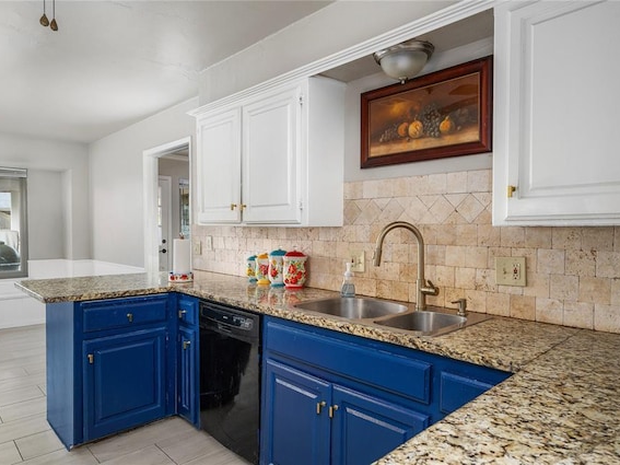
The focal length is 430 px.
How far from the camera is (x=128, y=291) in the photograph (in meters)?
2.44

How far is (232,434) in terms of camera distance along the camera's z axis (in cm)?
225

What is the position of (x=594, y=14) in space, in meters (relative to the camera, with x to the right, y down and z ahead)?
(0.88, -0.67, 1.34)

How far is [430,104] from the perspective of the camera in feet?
6.75

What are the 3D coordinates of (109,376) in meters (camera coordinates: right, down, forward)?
(-1.13, 0.82, 2.39)

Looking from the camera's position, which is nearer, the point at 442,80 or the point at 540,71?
the point at 540,71

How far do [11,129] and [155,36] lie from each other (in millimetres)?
3481

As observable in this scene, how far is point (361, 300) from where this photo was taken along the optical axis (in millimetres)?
2236

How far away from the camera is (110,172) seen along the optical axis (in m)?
5.38

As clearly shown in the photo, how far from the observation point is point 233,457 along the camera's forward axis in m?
2.31

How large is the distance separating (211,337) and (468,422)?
70.2 inches

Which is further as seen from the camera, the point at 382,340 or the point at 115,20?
the point at 115,20

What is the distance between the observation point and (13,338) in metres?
4.75

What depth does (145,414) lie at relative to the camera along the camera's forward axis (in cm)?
255

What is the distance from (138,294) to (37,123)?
3.51m

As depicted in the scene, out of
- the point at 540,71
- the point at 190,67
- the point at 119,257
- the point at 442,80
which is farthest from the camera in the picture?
the point at 119,257

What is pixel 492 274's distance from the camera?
1.85m

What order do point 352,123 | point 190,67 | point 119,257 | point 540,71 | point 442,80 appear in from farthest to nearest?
point 119,257 > point 190,67 > point 352,123 > point 442,80 > point 540,71

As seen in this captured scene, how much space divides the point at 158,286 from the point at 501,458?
2296 millimetres

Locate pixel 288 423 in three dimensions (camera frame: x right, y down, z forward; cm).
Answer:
(-10, 86, 190)

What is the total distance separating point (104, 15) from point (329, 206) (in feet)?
5.72

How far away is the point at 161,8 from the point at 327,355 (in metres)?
2.11

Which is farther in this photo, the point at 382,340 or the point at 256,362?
the point at 256,362
